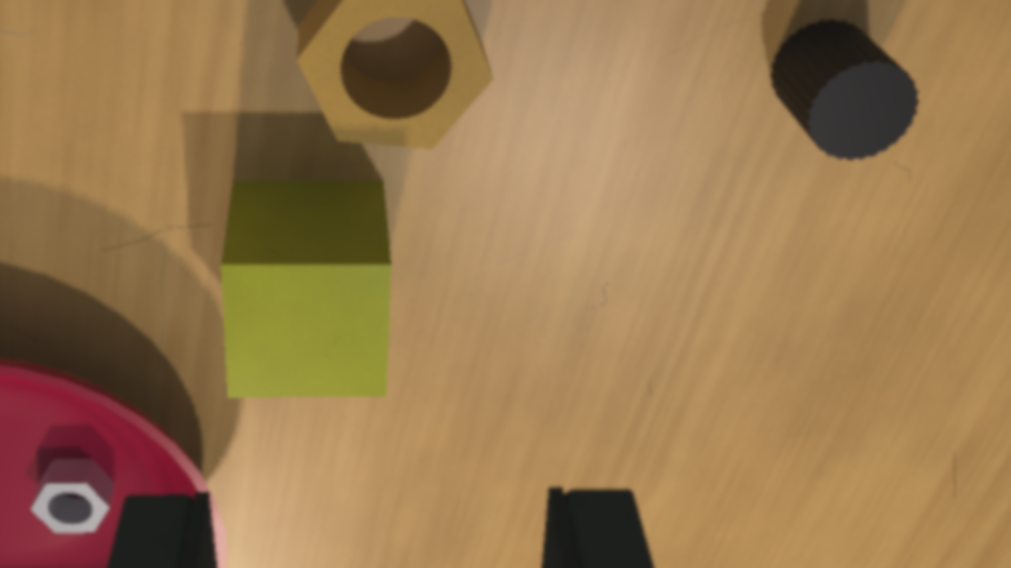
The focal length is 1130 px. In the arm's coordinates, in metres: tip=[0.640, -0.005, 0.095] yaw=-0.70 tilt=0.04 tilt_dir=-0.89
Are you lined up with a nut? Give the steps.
Nut: pixel (404, 100)
Going straight down, the gripper lands at: (351, 37)
Gap right in the image ≈ 0.012 m
Gap up in the image ≈ -0.011 m
Image right, in the arm's axes = (cos(yaw), sin(yaw)) = (cos(-0.70), sin(-0.70)) = (0.765, -0.644)
Image up, in the arm's axes = (-sin(yaw), cos(yaw)) = (0.644, 0.765)
Move = gap right × image right + gap up × image up = 0.012 × (0.765, -0.644) + (-0.011) × (0.644, 0.765) = (0.002, -0.016) m
Goal = tip + move = (0.640, -0.005) + (0.002, -0.016) = (0.642, -0.021) m
Length of the move = √(0.002² + (-0.016)²) = 0.016 m
Lined up (within 0.02 m)? 0.016 < 0.02, so yes
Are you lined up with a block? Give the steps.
Block: pixel (306, 289)
Going straight down, the gripper lands at: (351, 37)
Gap right in the image ≈ -0.012 m
Gap up in the image ≈ -0.045 m
Image right, in the arm's axes = (cos(yaw), sin(yaw)) = (cos(-0.70), sin(-0.70)) = (0.765, -0.644)
Image up, in the arm's axes = (-sin(yaw), cos(yaw)) = (0.644, 0.765)
Move = gap right × image right + gap up × image up = -0.012 × (0.765, -0.644) + (-0.045) × (0.644, 0.765) = (-0.038, -0.027) m
Goal = tip + move = (0.640, -0.005) + (-0.038, -0.027) = (0.602, -0.032) m
Length of the move = √((-0.038)² + (-0.027)²) = 0.047 m
Lined up (within 0.02 m)? 0.047 ≥ 0.02, so no
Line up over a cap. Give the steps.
Cap: pixel (843, 88)
Going straight down, the gripper lands at: (351, 37)
Gap right in the image ≈ 0.110 m
Gap up in the image ≈ -0.004 m
Image right, in the arm's axes = (cos(yaw), sin(yaw)) = (cos(-0.70), sin(-0.70)) = (0.765, -0.644)
Image up, in the arm's axes = (-sin(yaw), cos(yaw)) = (0.644, 0.765)
Move = gap right × image right + gap up × image up = 0.110 × (0.765, -0.644) + (-0.004) × (0.644, 0.765) = (0.082, -0.074) m
Goal = tip + move = (0.640, -0.005) + (0.082, -0.074) = (0.722, -0.079) m
Length of the move = √(0.082² + (-0.074)²) = 0.110 m
Lined up to begin with (within 0.02 m)? 0.110 ≥ 0.02, so no
